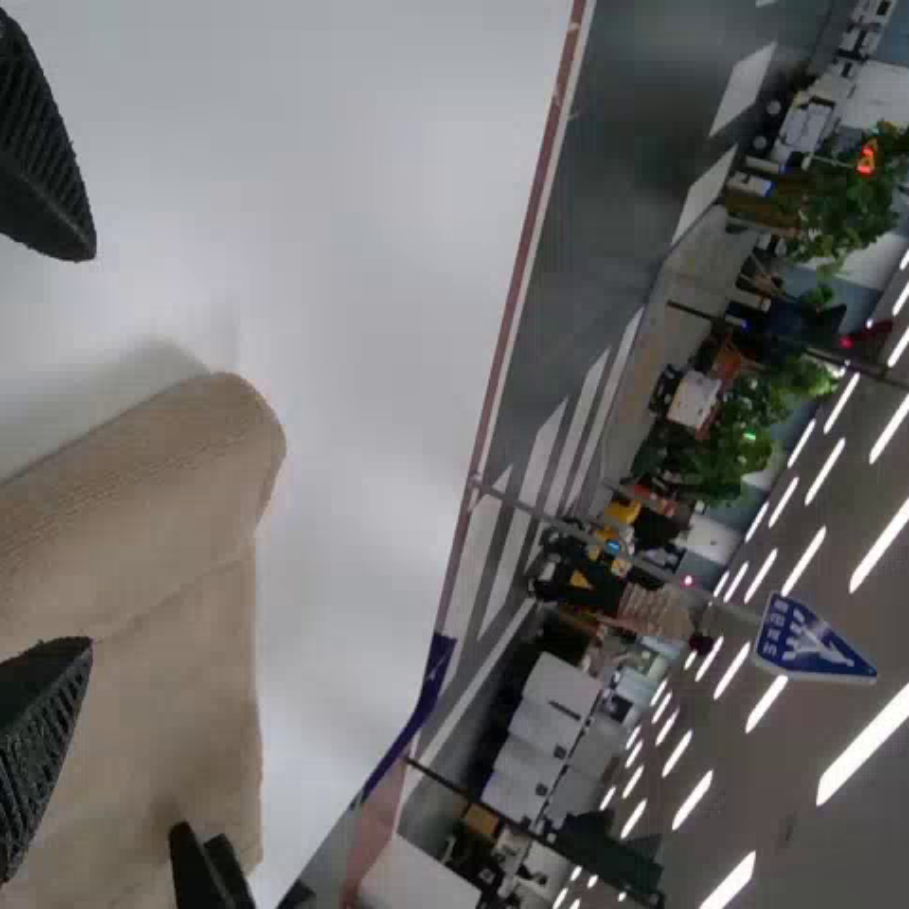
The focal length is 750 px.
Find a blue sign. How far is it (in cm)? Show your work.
Position in the image: (798, 644)
Endpoints: (760, 627), (876, 673)
Size in pixels = √((876 − 760)² + (673 − 627)²) = 125 px
True size ≈ 51.6 cm
Distance = focal length × true size ÷ size in pixels = 750 × 51.6 ÷ 125 = 309.6 cm
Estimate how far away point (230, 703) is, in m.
0.459
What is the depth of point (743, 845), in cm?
588.0
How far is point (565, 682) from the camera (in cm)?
848.3
